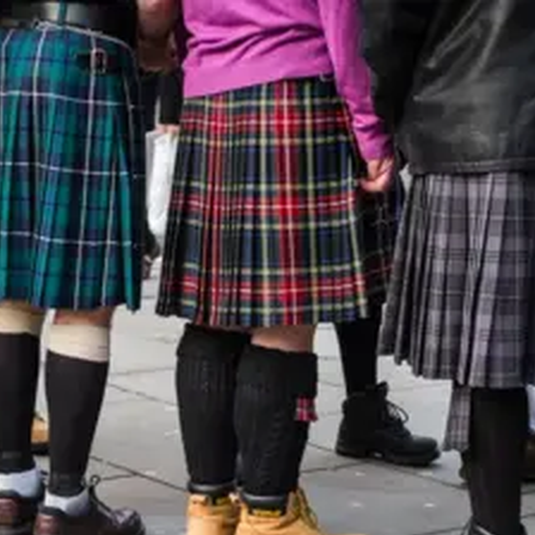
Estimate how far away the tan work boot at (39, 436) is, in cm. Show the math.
Edges: (40, 413), (39, 454)
Real size ≈ 12.9 cm
Apparent size = √((40 - 39)² + (454 - 413)²) = 41 px
Focal length ≈ 2050 px
Distance from the camera = focal length · real size / apparent size = 2050 · 12.9 / 41 = 645.0 cm
